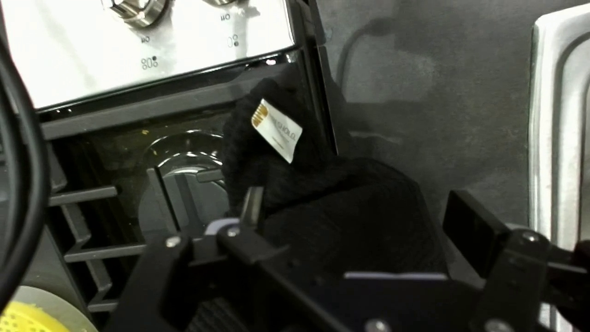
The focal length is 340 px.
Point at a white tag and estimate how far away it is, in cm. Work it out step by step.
Pixel: (279, 131)
Opposite edges: (255, 110), (295, 145)
Span in the image = √((295 - 255)² + (145 - 110)²) = 53 px
Real span ≈ 3.7 cm
Depth = focal length · real span / span in the image = 340 · 3.7 / 53 = 23.7 cm
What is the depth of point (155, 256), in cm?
9.9
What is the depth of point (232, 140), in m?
0.229
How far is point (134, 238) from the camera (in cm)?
36.4
